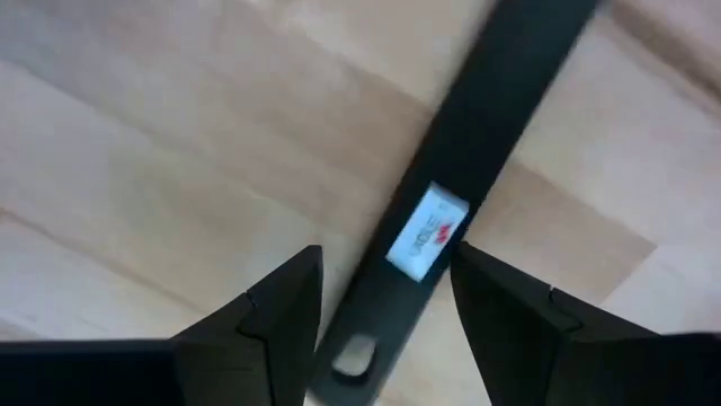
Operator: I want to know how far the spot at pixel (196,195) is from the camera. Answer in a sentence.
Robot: The distance from the camera to the spot at pixel (196,195) is 4.2 inches.
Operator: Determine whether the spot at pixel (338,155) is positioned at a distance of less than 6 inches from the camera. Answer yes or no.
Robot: Yes
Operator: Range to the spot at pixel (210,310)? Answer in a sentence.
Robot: Relative to the camera, the spot at pixel (210,310) sits at a depth of 4.9 inches.
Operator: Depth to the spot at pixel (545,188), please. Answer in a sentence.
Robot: The depth of the spot at pixel (545,188) is 3.8 inches.
